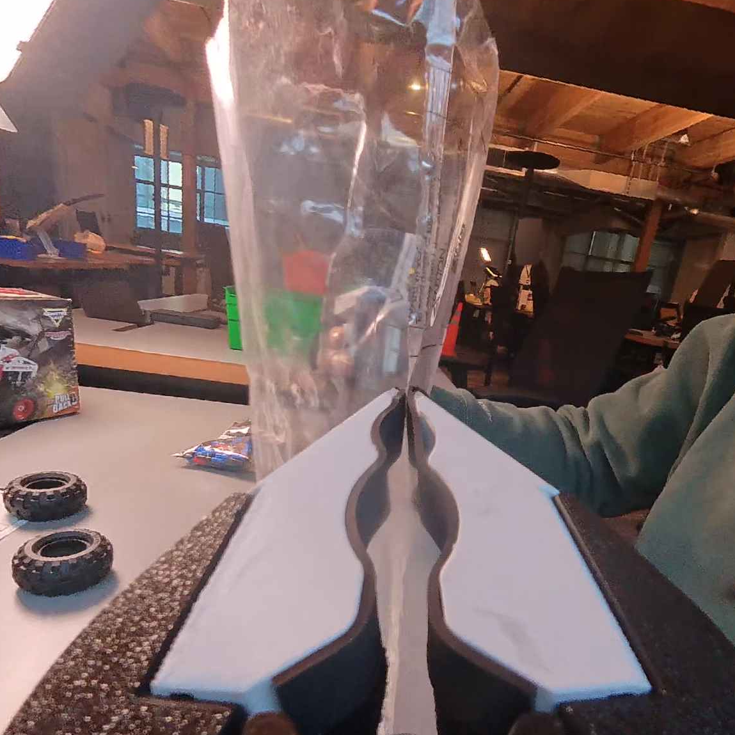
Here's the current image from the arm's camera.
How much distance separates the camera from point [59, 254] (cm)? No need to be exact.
Roughly 357 cm
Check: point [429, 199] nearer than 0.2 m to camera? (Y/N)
Y
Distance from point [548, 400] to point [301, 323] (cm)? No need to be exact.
Roughly 112 cm
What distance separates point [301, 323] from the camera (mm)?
Roughly 161 mm
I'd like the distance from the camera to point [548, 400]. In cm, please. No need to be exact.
Roughly 118 cm
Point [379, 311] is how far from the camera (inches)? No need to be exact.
Roughly 6 in
